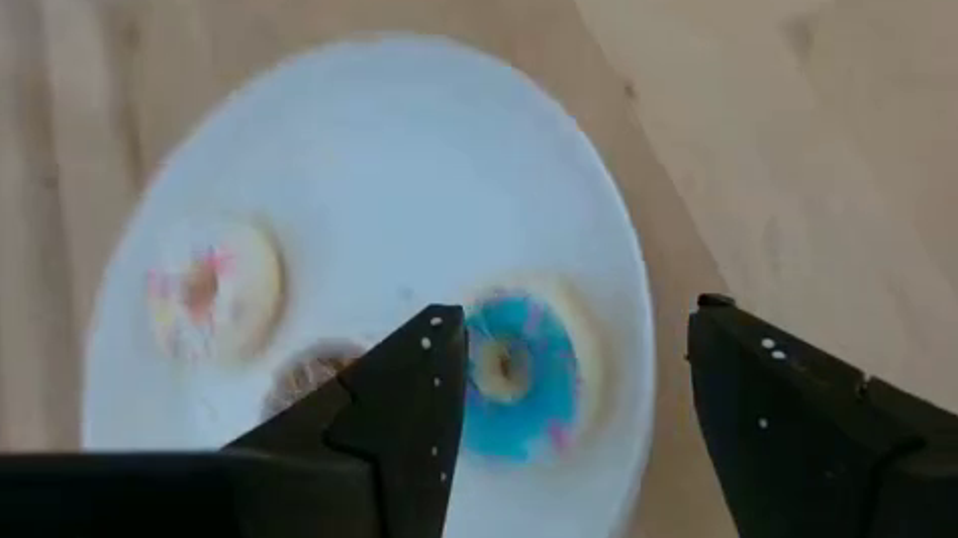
The distance separating the small donut at (217, 274) from the fingertips is 17.0 centimetres.
The Euclidean distance from the gripper fingertips to the white plate at (419, 172) is 11.5 centimetres.
